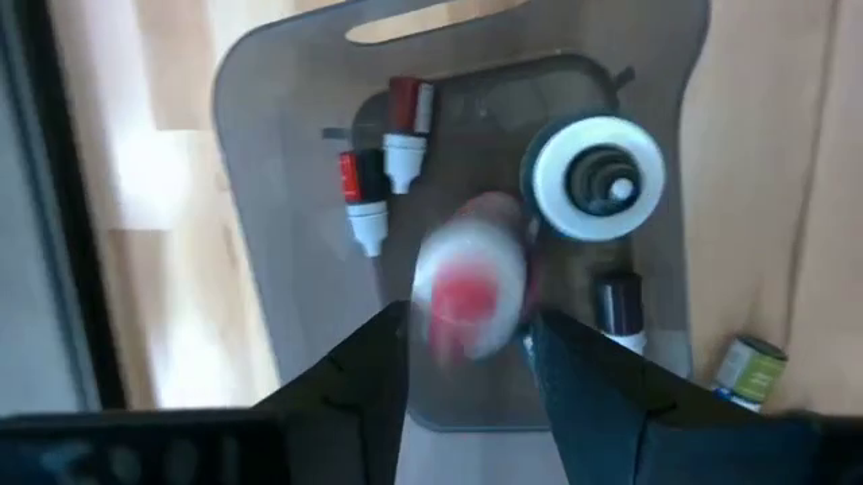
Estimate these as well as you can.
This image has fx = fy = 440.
I need to know whether the small red-capped food coloring bottle at pixel (x=411, y=92) is less than 5 cm from the hand's fingertips. No
Estimate the left/right move needed to align the gripper with the white cap at pixel (x=402, y=146). (in cm) Number only. Use signs: + is left. +2.4
Tell me whether the white cap at pixel (x=402, y=146) is above or below the gripper axis in the wrist view, and how far. (in cm) Number only. Positive means down. -3.3
